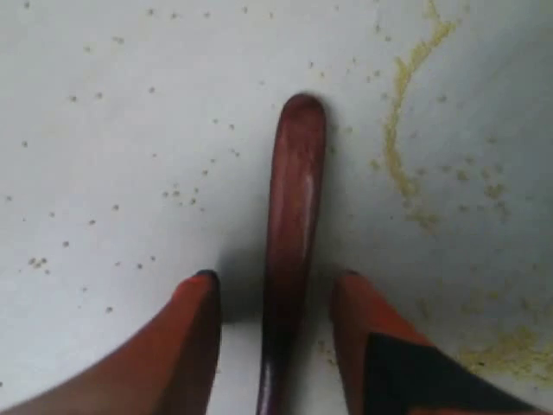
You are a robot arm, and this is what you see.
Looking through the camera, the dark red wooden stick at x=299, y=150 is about 0.113 m away.
